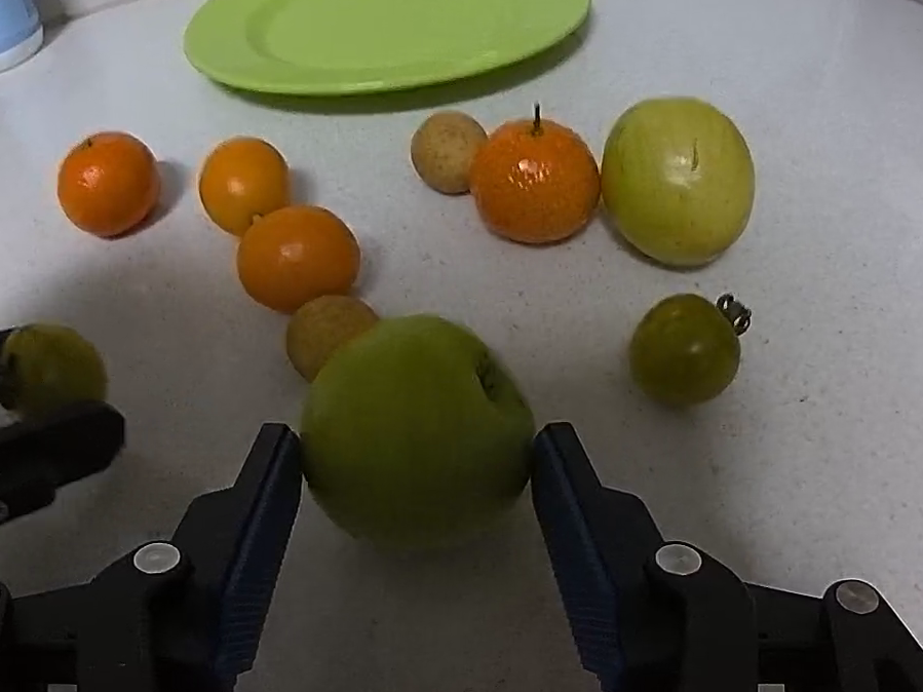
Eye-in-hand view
width check, the large green apple at [415, 434] vs 30mm: is it wider
Answer yes or no.
Yes

depth of the green plate
Answer in a sentence.
The picture puts the green plate at a depth of 338mm.

Estimate the distance from the camera to the large green apple at [415, 434]. Answer in a sentence.
The distance between the lens and the large green apple at [415, 434] is 109mm.

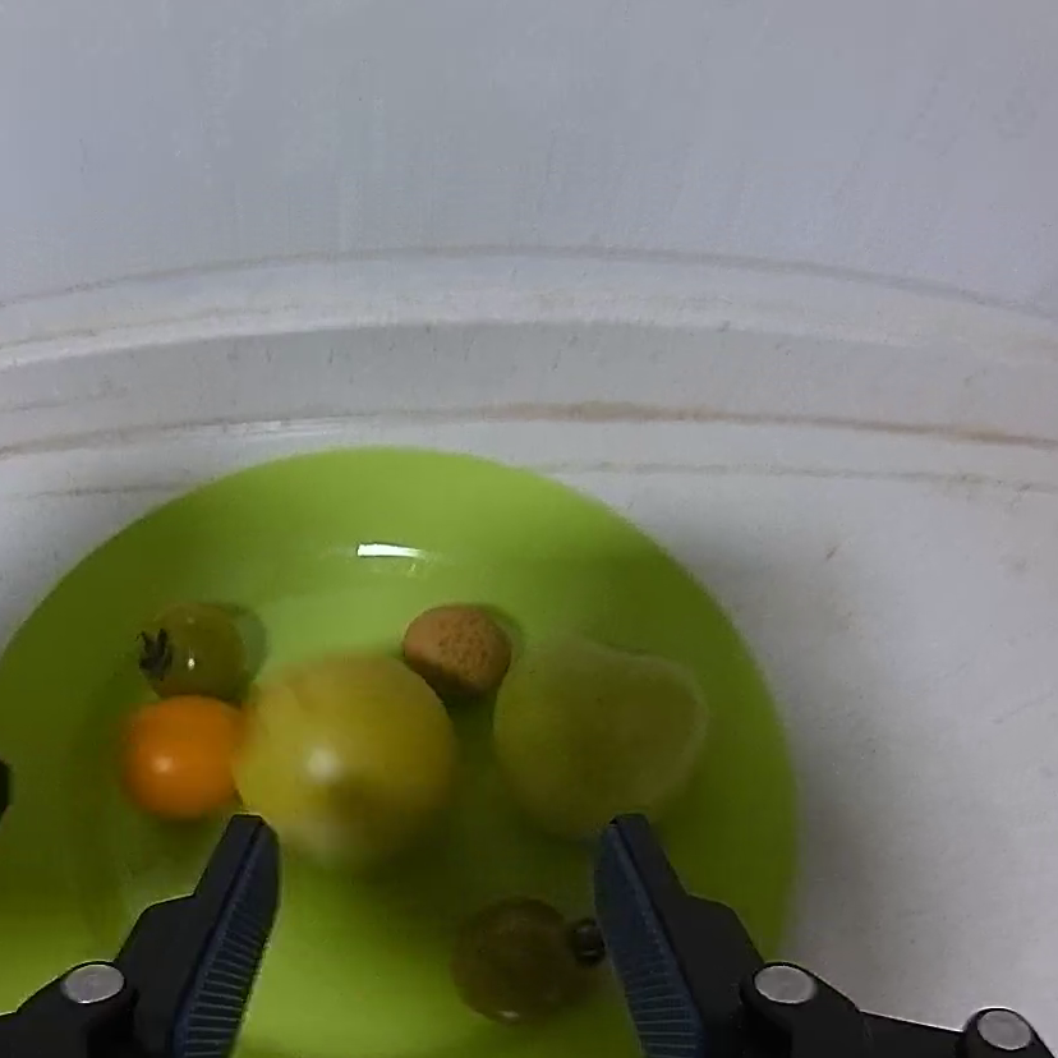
width check, the green pear-like fruit at [599, 731] vs 90mm: is it wider
Answer yes or no.
No

depth of the small brown fruit at [458, 649]
Answer in a sentence.
The picture puts the small brown fruit at [458, 649] at a depth of 199mm.

Estimate the distance from the camera to the green pear-like fruit at [599, 731]. Answer in a sentence.
The distance between the lens and the green pear-like fruit at [599, 731] is 162mm.

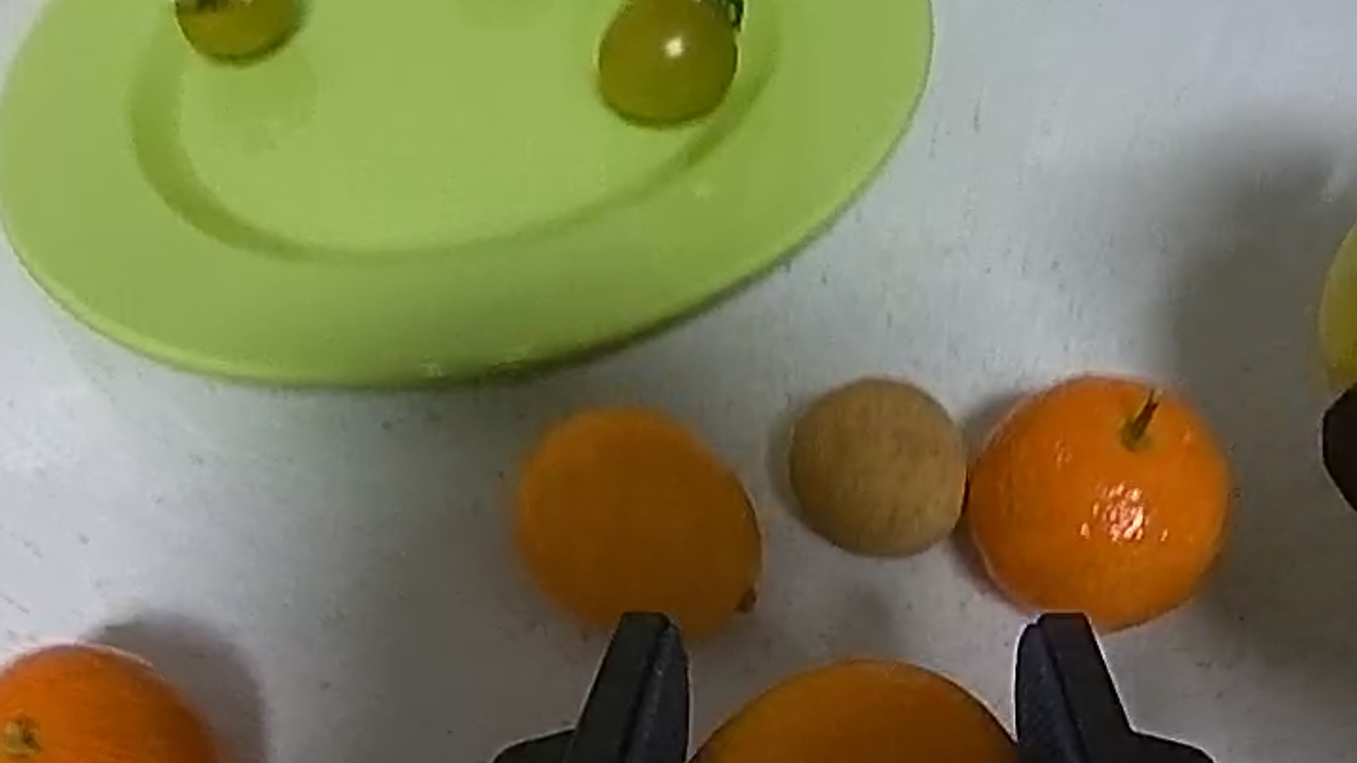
width check, the small tan fruit at [879, 462] vs 60mm: is it wider
Answer yes or no.
No

depth of the green plate
Answer in a sentence.
The picture puts the green plate at a depth of 226mm.

Estimate the distance from the camera to the small tan fruit at [879, 462]. Answer in a sentence.
The distance between the lens and the small tan fruit at [879, 462] is 177mm.

